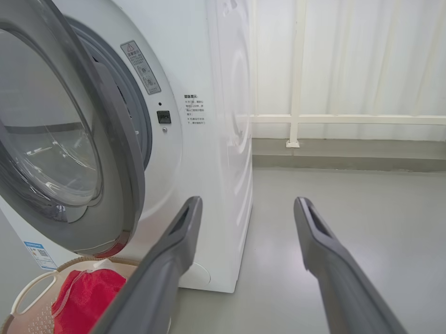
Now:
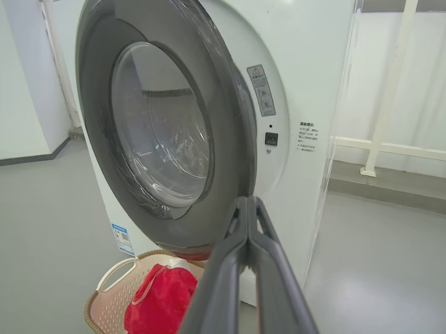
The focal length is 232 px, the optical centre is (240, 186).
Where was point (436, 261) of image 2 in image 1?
[355, 211]
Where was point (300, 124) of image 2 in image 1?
[184, 97]
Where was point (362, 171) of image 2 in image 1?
[288, 143]
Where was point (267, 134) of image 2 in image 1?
[158, 112]
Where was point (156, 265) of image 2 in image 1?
[72, 272]
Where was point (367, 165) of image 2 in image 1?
[291, 137]
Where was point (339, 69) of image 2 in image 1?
[205, 37]
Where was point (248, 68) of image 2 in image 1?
[121, 46]
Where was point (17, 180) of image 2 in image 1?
out of view
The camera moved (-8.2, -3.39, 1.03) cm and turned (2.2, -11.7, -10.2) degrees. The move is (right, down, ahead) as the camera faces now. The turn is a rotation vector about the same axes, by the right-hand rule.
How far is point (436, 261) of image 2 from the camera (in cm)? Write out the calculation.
Same point in image 1: (355, 211)
Lens distortion: too large to triangulate
Depth by eye ≈ 79.4 cm
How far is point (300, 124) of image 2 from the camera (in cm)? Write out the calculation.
Same point in image 1: (184, 97)
Lens distortion: small
With the camera's turn undone = (184, 97) rotated by (-2.2, 11.7, 10.2) degrees = (248, 105)
Disparity in x = 248 - 300 = -52 px
Pixels from centre = 248 - 240 = 8 px
Depth = (focal length * move right - pixels from centre * move ahead) / disparity = (232 * (-8.2) - 8 * 1.03) / (-52) = (-1902.4 - 8.24) / (-52) = -1910.64 / (-52) = 36.7 cm
